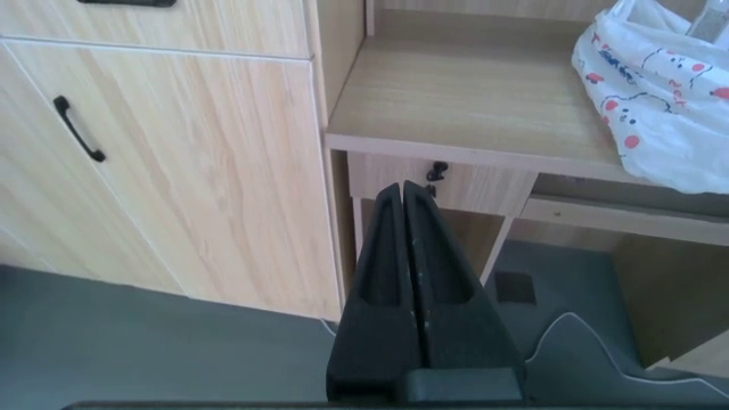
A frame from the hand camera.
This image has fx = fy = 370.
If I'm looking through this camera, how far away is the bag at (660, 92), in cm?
Its depth is about 50.5cm.

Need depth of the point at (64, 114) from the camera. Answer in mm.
The camera is 586mm from the point at (64, 114).

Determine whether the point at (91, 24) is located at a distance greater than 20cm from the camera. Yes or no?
yes

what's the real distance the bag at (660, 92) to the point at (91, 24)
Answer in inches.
Somewhere around 30.4in.

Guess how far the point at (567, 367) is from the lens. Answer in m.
Maybe 1.037m.

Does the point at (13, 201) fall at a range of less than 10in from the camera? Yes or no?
no

